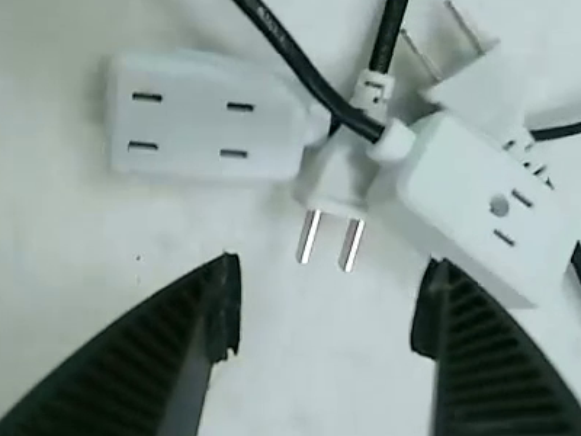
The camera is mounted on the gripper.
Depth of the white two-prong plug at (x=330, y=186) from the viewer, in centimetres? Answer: About 17.3 cm
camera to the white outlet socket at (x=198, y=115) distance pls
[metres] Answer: About 0.160 m
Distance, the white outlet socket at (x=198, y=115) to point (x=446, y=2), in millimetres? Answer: About 69 mm
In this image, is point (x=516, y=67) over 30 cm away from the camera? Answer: No
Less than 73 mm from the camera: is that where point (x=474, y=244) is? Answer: No
